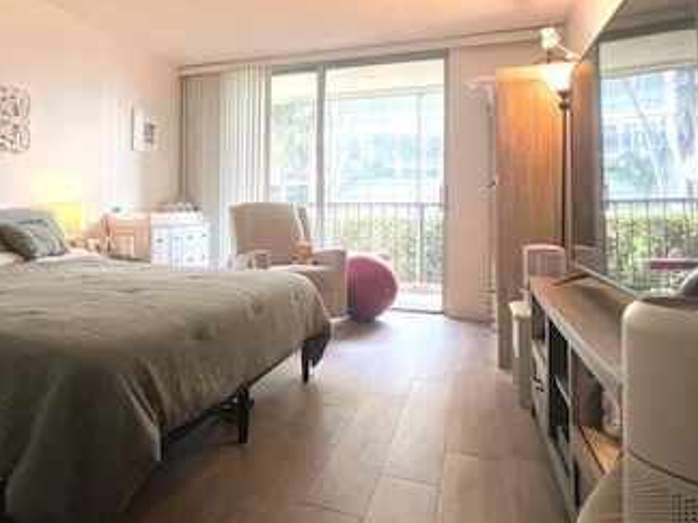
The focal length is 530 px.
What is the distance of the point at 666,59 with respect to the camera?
1.51m

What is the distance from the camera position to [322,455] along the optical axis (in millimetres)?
2197

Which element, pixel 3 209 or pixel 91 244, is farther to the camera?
pixel 91 244

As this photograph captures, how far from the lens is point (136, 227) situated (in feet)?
13.4

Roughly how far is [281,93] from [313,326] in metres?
3.86

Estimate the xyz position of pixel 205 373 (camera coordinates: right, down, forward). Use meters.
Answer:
(-0.48, 0.36, 1.73)

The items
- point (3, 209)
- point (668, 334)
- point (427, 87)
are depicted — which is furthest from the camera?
point (427, 87)

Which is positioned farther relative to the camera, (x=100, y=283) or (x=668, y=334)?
(x=100, y=283)

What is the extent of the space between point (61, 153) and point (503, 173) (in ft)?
10.3

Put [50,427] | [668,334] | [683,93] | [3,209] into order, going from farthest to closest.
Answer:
1. [3,209]
2. [683,93]
3. [50,427]
4. [668,334]

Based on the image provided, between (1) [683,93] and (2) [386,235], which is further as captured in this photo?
(2) [386,235]

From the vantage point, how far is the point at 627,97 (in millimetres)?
1784

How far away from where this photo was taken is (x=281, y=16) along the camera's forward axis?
408cm

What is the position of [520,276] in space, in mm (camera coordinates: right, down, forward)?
(923, 56, 3475)

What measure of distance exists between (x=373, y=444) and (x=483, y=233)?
315 centimetres

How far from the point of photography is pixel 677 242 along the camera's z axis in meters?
1.55

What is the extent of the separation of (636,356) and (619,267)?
3.79 feet

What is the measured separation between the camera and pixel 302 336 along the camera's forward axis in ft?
8.83

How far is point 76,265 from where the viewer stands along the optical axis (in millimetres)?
2709

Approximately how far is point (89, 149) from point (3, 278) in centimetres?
223

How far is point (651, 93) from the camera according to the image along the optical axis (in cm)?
161

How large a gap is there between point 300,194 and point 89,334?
452cm

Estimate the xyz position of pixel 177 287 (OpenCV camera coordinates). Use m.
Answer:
(-0.73, 0.11, 2.16)
